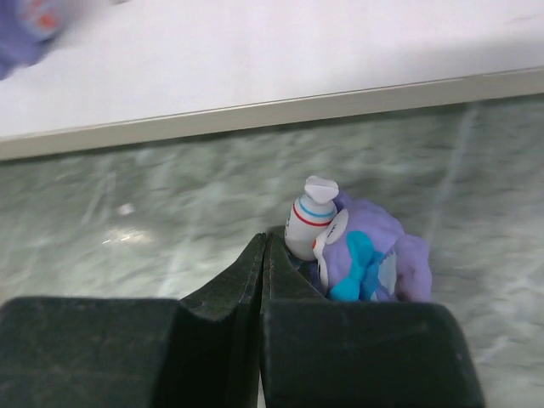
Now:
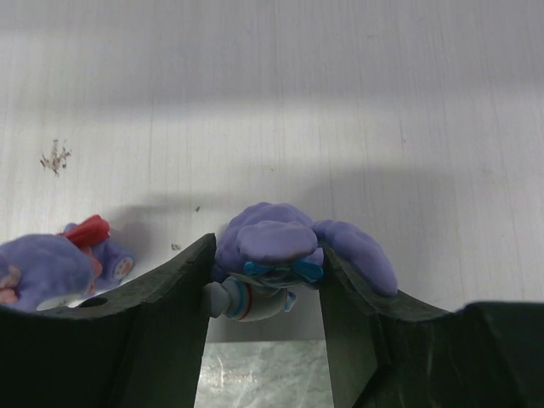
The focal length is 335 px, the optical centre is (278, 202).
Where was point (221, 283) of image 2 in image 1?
moved
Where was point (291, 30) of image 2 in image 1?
out of view
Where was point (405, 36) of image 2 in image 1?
out of view
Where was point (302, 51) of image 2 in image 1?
out of view
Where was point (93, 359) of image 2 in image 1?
on the gripper
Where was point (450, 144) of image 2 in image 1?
out of view
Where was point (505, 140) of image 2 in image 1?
out of view
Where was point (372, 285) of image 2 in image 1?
on the gripper
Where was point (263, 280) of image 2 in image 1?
moved
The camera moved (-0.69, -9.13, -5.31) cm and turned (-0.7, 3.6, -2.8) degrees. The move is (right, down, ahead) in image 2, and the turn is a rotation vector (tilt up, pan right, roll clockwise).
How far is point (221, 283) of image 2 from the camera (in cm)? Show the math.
Match in image 1: it moved, so can't triangulate
Estimated depth ≈ 12.2 cm
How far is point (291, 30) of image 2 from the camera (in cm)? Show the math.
Match in image 1: out of view, so can't triangulate
Estimated depth ≈ 17.1 cm
